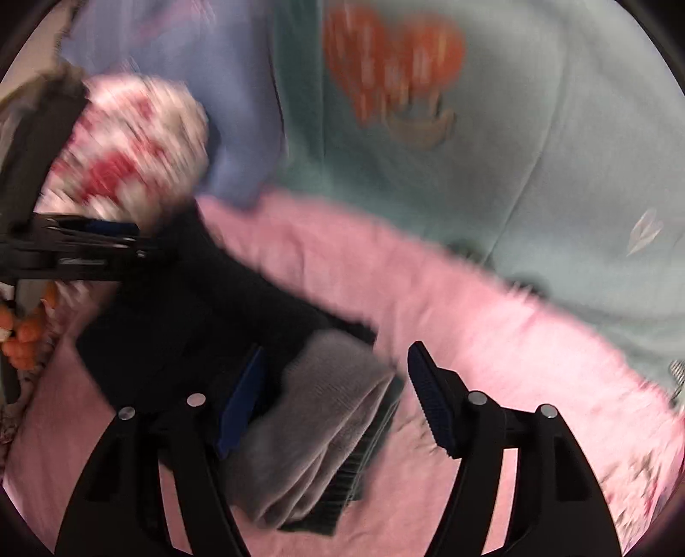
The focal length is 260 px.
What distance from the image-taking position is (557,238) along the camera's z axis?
215 mm

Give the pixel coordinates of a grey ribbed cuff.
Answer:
(325, 411)

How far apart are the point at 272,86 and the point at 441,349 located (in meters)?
0.316

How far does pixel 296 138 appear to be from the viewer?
0.317 m

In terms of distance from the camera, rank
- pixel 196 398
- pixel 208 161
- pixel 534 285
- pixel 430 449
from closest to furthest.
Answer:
pixel 196 398
pixel 430 449
pixel 534 285
pixel 208 161

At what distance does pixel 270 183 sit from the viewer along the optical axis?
0.287 m

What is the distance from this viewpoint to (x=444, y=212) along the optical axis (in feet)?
0.933

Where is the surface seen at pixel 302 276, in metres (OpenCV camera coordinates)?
(-0.030, -0.005, 0.225)

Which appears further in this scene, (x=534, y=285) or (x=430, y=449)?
(x=534, y=285)

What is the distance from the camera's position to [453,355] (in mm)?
202

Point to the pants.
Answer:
(192, 309)

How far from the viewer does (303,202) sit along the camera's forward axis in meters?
0.275

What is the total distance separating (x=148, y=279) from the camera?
199mm

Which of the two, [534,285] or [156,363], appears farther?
[534,285]

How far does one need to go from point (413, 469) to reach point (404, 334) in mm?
109

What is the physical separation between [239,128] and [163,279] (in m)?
0.203

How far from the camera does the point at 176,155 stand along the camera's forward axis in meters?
0.243

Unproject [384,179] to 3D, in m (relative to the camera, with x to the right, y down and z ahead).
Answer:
(0.058, -0.127, 0.305)

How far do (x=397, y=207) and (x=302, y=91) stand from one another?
194mm
